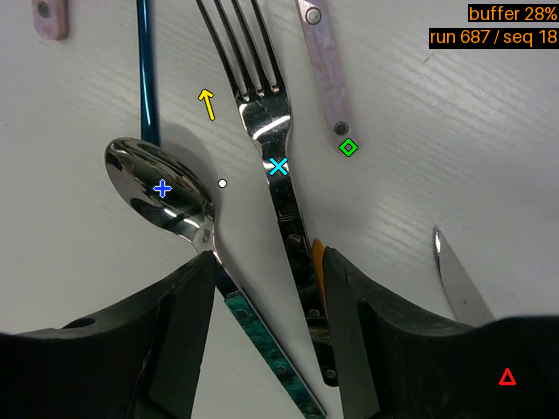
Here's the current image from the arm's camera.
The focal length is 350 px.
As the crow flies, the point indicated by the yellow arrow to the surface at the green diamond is 7.2 cm.
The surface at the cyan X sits 16.5 cm from the camera.
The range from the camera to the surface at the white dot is 17.7 cm.
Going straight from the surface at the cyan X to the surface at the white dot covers 3.2 cm.
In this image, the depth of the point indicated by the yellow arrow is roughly 16.0 cm.
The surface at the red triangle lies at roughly 3.2 cm from the camera.
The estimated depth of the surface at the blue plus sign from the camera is 15.6 cm.
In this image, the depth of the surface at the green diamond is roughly 16.1 cm.
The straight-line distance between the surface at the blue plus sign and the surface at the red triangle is 14.7 cm.
